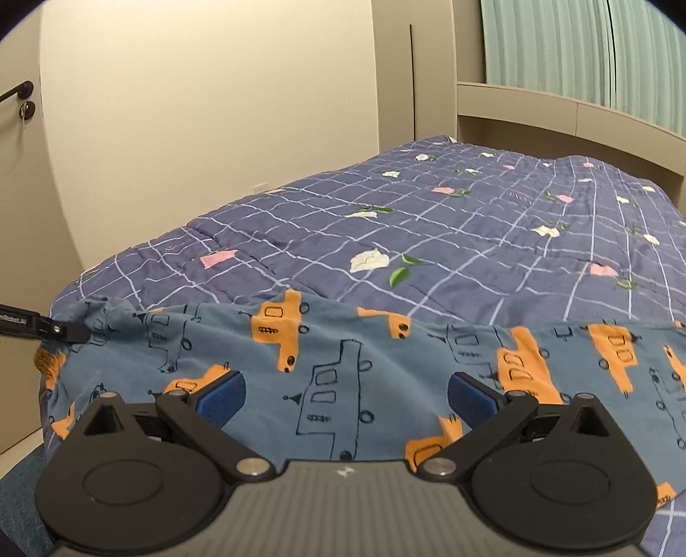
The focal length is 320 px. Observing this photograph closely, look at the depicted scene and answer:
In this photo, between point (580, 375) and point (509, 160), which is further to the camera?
point (509, 160)

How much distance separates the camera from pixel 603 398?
161 millimetres

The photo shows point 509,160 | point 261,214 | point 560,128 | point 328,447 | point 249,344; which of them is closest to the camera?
point 328,447

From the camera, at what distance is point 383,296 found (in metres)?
0.301

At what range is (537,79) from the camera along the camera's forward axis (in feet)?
4.592

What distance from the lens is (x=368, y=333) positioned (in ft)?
0.799

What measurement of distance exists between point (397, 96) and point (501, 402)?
2081 millimetres

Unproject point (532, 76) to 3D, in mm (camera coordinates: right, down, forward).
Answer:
(1201, -1441, 1415)

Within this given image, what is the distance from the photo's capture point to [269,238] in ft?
1.390

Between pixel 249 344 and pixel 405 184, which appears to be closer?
pixel 249 344

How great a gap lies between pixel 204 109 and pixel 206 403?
56.20 inches

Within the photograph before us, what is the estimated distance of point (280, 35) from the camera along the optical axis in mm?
1146

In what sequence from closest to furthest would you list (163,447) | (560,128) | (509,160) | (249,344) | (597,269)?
(163,447)
(249,344)
(597,269)
(509,160)
(560,128)

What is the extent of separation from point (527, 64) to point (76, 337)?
7.937ft

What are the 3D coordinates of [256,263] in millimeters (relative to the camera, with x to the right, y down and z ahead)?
(-108, -43, 369)

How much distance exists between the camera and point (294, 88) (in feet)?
4.450

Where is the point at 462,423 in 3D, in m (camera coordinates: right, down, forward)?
(0.065, 0.069, 0.160)

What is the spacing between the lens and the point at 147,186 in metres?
1.055

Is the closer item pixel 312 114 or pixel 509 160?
pixel 509 160

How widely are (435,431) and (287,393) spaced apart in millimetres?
102

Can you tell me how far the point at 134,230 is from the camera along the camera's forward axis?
1.081 metres

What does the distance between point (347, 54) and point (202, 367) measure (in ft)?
6.382

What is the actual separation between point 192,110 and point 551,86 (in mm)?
2057
